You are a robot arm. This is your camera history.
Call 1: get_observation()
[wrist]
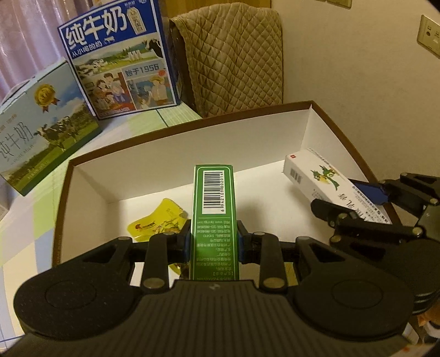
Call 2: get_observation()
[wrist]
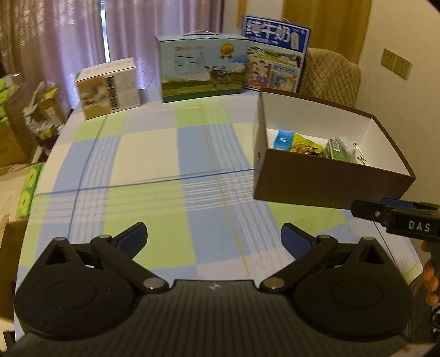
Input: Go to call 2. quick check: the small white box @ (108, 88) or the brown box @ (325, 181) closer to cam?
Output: The brown box
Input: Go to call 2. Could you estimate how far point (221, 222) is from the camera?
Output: 33.2 cm
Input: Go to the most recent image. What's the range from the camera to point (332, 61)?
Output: 68.7 cm
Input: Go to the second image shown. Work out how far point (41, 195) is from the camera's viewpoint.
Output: 33.1 cm
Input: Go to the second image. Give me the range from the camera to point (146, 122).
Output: 52.0 cm
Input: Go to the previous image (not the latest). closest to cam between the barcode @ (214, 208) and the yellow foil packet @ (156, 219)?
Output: The barcode
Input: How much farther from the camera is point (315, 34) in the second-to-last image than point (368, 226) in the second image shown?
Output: 17.0 cm
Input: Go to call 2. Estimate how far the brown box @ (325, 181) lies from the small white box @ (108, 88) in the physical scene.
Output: 57.7 cm
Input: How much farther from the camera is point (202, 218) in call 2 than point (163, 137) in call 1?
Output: 9.6 cm
